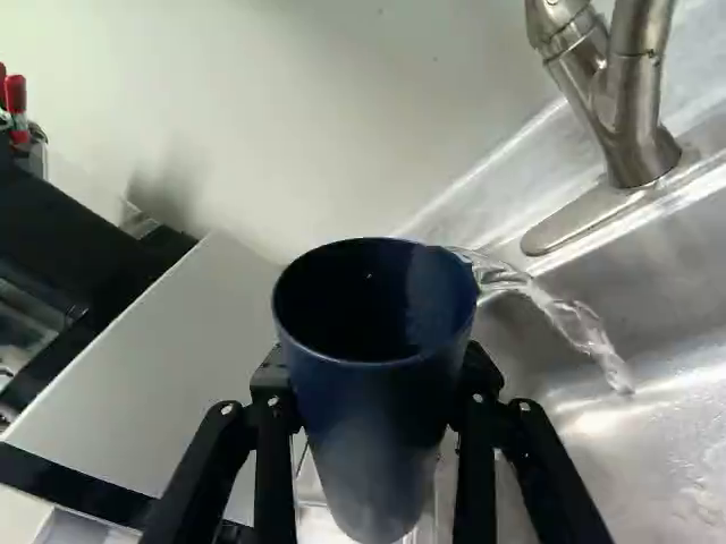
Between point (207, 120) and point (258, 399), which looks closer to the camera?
point (258, 399)

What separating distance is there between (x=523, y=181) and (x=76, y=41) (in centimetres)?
65.8

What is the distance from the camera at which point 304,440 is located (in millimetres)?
391

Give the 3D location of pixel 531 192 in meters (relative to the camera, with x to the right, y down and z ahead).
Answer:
(0.212, -0.122, 0.363)

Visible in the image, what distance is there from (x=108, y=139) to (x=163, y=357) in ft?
1.368

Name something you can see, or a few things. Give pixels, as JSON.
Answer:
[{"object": "clear stream", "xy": [571, 321]}, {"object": "dark blue cup", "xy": [381, 418]}]

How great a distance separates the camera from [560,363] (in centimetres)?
36.1

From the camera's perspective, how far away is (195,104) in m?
0.394

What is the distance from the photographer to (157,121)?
421 mm

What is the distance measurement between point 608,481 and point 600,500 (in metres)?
0.023

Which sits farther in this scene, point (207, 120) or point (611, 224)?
point (207, 120)

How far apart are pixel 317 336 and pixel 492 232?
349 millimetres

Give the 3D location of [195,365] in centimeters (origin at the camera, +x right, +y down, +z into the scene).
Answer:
(-22.8, 10.7, 34.6)

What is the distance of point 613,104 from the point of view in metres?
0.204

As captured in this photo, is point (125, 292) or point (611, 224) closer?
point (611, 224)

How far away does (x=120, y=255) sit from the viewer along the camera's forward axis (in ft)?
1.239

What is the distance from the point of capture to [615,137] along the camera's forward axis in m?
0.228

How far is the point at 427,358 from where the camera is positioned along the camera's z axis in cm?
8.7
